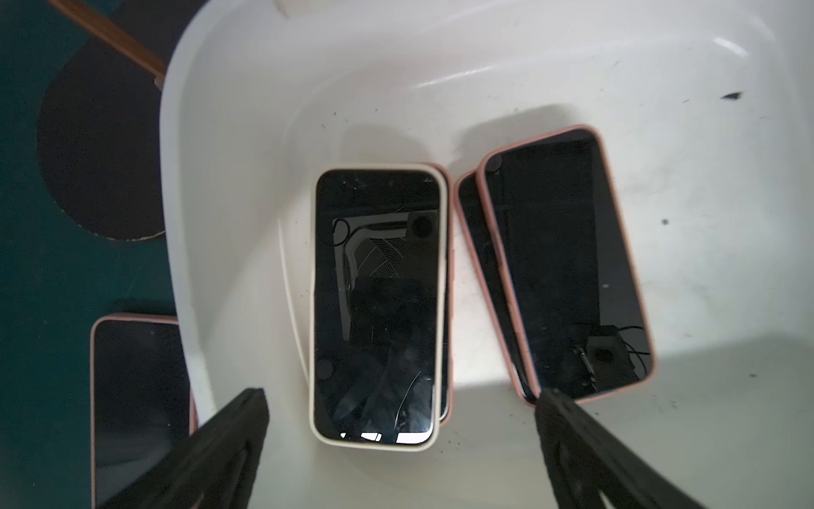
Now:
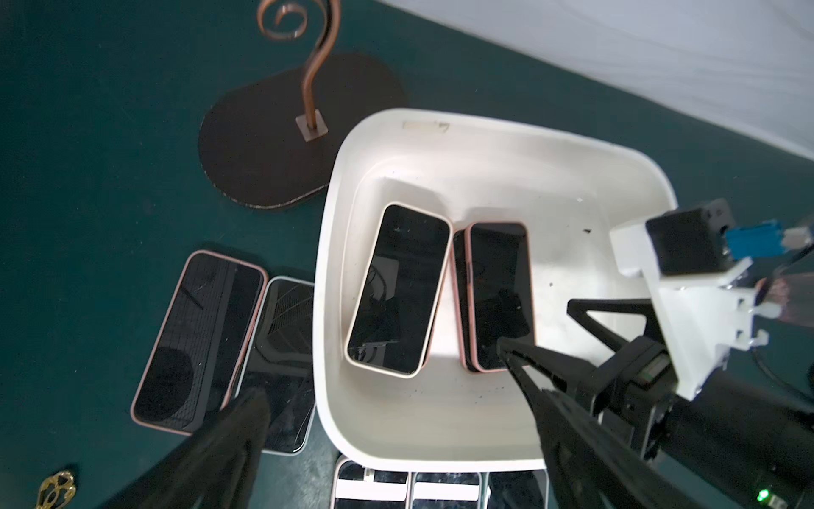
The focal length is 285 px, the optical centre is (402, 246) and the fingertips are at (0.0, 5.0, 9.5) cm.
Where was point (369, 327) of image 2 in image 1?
[340, 382]
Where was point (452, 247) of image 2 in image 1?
[453, 212]
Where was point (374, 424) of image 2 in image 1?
out of view
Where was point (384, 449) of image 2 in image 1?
out of view
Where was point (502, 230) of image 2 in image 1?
[545, 142]
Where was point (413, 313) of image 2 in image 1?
[406, 347]
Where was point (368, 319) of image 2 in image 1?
[337, 370]
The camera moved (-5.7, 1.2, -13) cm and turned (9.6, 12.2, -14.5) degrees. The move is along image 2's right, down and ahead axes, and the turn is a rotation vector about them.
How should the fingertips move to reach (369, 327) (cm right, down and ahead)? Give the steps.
In image 1: (340, 382)
Lens distortion: small
Without the rotation = (340, 382) rotated by (-9.6, -12.2, 14.5) degrees = (216, 429)
Shift in x = 216 - 369 = -153 px
Pixels from centre = 216 - 402 = -186 px
Depth = (focal length * move right - pixels from centre * move ahead) / shift = (285 * (-5.7) - (-186) * (-13)) / (-153) = (-1624.5 - 2418) / (-153) = -4042.5 / (-153) = 26.4 cm
Right of the camera ≈ -3.1 cm
Down from the camera ≈ 7.0 cm
From the fingertips = (right, down, depth) - fingertips = (-3.1, 7.0, 26.4) - (0.0, 5.0, 9.5) = (-3.1, 2.0, 16.9) cm
Between the fingers? no
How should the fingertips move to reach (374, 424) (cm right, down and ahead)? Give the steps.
In image 1: out of view, so can't triangulate
Estimated depth ≈ 25.8 cm
Right of the camera ≈ -2.5 cm
Down from the camera ≈ 15.1 cm
From the fingertips = (right, down, depth) - fingertips = (-2.5, 15.1, 25.8) - (0.0, 5.0, 9.5) = (-2.5, 10.1, 16.3) cm
Between the fingers? no
